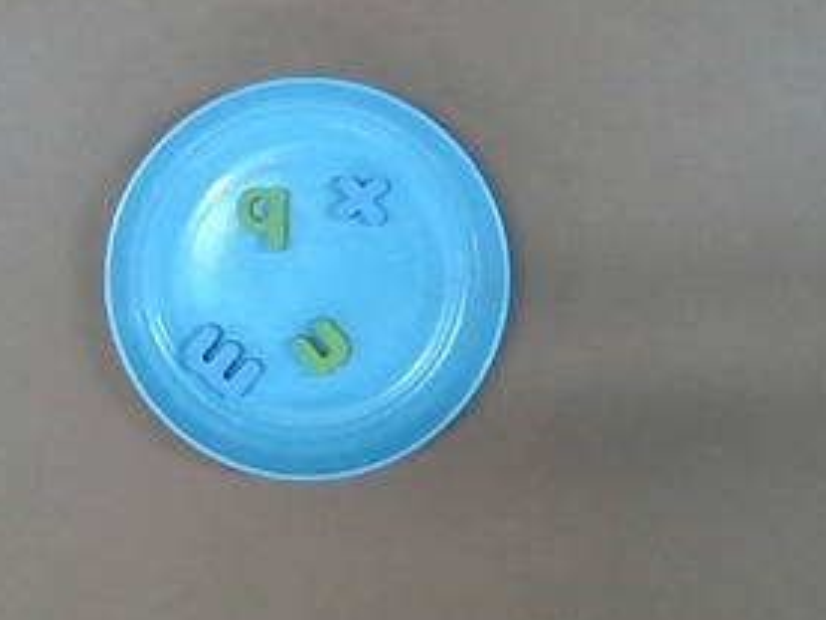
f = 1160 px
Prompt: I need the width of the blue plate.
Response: 201 mm

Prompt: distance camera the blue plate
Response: 590 mm

